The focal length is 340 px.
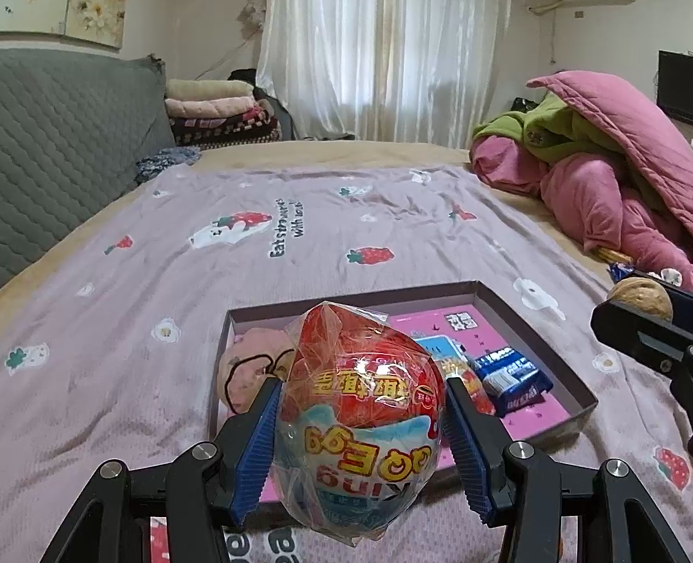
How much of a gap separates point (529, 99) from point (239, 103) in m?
2.73

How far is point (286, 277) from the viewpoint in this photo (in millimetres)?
462

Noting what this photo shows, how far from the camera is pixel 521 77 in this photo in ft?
8.27

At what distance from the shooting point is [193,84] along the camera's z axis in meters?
1.50

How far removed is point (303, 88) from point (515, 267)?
8.151 ft

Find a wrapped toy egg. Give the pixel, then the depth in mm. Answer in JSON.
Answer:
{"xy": [364, 415], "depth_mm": 81}

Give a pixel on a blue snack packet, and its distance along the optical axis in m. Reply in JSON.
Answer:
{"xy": [514, 379], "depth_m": 0.248}

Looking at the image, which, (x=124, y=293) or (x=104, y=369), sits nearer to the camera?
(x=104, y=369)

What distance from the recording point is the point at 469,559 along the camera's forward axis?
0.492ft

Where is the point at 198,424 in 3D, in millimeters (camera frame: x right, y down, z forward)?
(-128, 119, 249)

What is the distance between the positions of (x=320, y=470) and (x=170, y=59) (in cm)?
285.4

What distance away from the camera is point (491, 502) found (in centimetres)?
5.9

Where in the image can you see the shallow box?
[536, 333]

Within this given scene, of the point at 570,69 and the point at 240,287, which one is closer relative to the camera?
the point at 240,287

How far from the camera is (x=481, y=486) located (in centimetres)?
6.5

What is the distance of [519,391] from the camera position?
24.3 centimetres

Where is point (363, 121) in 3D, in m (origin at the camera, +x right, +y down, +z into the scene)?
(0.126, -1.347, 2.606)

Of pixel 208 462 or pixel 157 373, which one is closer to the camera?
pixel 208 462

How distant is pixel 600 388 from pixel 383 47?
9.355 ft

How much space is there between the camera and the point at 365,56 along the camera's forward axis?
2.31m
